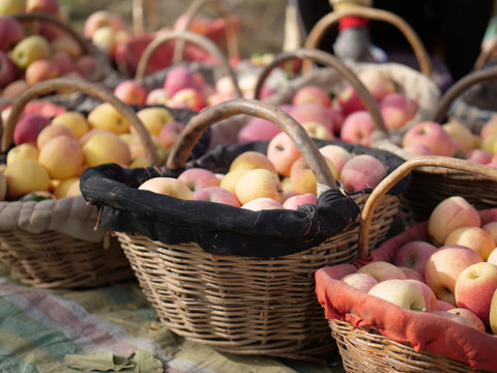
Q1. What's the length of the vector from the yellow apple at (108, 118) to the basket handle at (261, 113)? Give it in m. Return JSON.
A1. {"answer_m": 0.55}

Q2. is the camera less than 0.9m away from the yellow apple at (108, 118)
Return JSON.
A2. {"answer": false}

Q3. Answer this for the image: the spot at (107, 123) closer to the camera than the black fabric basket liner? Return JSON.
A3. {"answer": false}

